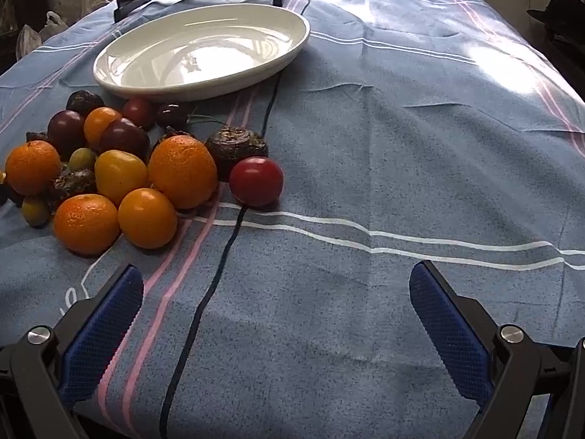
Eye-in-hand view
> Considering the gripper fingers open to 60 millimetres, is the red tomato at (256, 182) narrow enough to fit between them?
Yes
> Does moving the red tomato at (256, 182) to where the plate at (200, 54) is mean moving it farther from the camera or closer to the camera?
Farther
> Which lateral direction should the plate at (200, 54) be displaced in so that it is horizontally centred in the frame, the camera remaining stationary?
Right
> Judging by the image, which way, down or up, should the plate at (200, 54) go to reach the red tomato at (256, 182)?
Down
